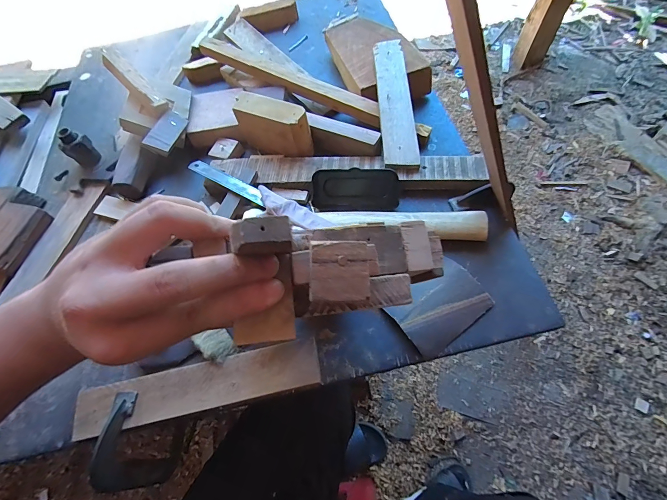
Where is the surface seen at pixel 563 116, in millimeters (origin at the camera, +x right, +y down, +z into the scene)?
(1033, -600, 1530)

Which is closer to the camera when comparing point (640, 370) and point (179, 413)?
point (179, 413)

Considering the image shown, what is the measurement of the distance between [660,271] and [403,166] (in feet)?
4.097

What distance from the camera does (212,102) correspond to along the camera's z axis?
1.778ft

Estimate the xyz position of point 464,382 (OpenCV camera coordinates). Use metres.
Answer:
(0.390, 0.394, 1.012)

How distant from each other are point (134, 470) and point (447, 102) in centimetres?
169.5

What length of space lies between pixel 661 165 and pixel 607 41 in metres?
0.894

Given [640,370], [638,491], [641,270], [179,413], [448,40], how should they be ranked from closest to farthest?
[179,413] → [638,491] → [640,370] → [641,270] → [448,40]

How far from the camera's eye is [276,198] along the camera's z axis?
0.423 metres

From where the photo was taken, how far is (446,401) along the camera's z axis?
985 mm

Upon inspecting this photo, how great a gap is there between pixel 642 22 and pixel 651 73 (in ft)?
1.206

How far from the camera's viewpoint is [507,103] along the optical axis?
5.117ft

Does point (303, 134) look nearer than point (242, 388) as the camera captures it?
No

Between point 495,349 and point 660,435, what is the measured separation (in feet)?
1.501

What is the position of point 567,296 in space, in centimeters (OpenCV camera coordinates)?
(77.3, 15.3, 112.8)

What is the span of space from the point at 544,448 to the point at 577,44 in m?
1.925

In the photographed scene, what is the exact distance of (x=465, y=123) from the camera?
150.6 cm

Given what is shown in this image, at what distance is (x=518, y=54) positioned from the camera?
1.613 meters

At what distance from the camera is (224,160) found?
49.7cm

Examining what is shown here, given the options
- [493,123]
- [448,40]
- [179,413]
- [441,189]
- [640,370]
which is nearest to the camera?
[179,413]

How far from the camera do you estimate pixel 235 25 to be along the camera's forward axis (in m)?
0.656

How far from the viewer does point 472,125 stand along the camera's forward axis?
1500 millimetres

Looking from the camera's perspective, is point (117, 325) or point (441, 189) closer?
point (117, 325)
